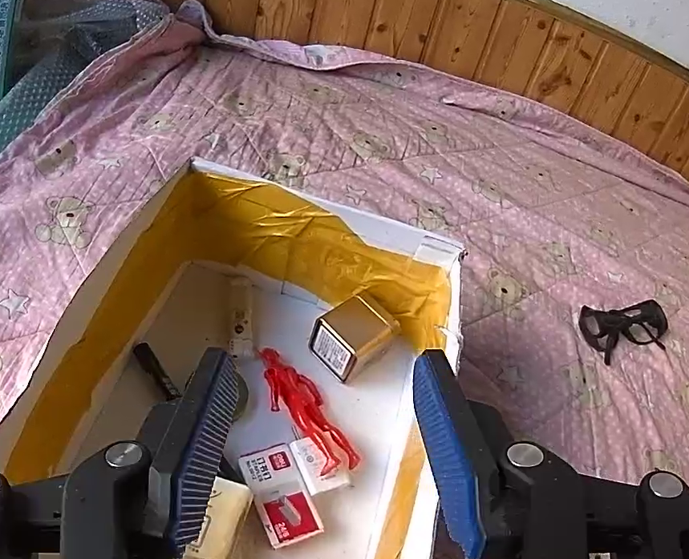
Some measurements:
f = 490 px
Which is the more distant of the spot at <71, 183> and the spot at <263, 400>?
1. the spot at <71, 183> 2. the spot at <263, 400>
1. the spot at <71, 183>
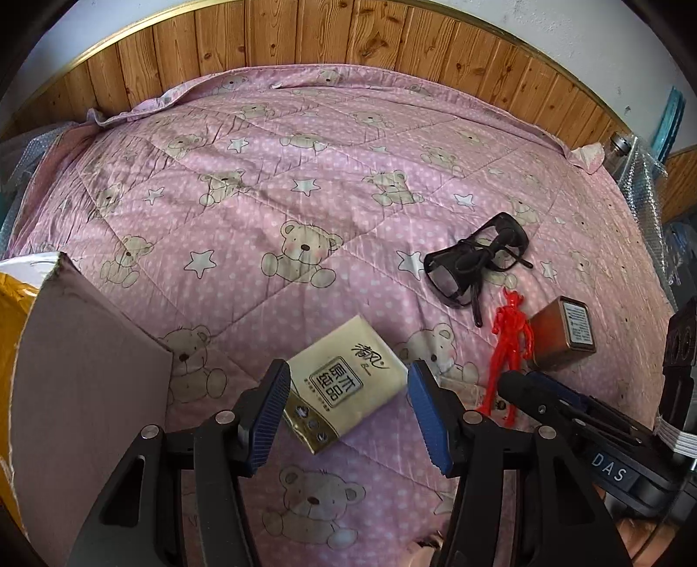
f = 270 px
Which is the more distant of the spot at <299, 119> and the spot at <147, 419>?
1. the spot at <147, 419> 2. the spot at <299, 119>
2. the spot at <299, 119>
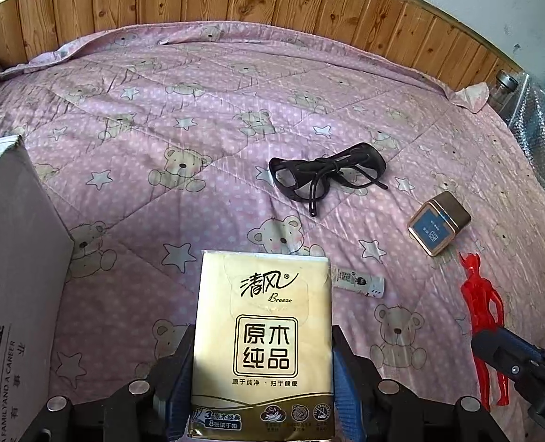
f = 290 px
Which is the more distant of the spot at <452, 83> and the spot at <323, 419>?
1. the spot at <323, 419> 2. the spot at <452, 83>
2. the spot at <452, 83>
